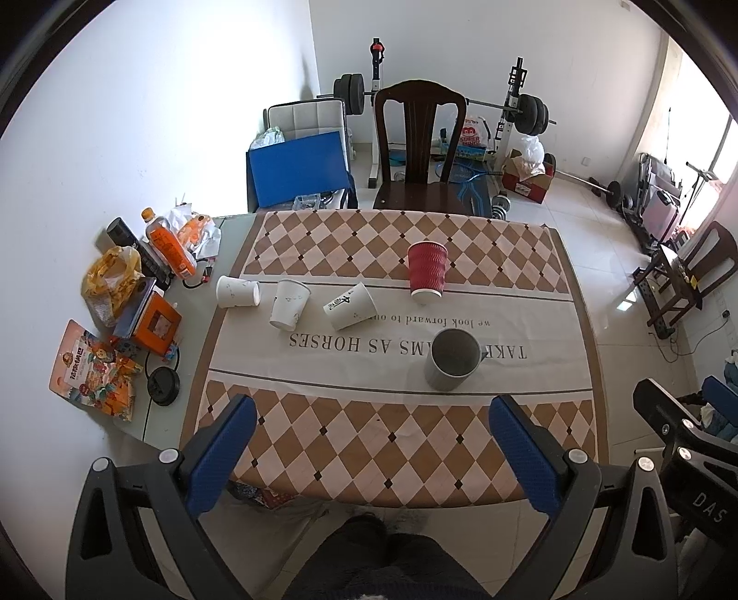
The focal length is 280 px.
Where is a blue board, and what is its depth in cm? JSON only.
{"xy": [306, 165], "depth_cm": 117.5}
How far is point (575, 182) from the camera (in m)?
2.131
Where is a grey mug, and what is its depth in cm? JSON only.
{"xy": [455, 357], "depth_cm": 48.9}
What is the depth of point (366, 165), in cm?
223.1
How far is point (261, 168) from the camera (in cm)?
112.3
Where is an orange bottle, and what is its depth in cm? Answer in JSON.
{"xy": [160, 236], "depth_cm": 51.9}
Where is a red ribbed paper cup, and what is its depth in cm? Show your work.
Position in the image: (426, 257)
Edges: (427, 240), (427, 303)
Span in the image = 303 − 240 = 63 px
Actual span ≈ 13.1 cm
Depth = focal length × actual span / span in the image = 280 × 13.1 / 63 = 58.2 cm
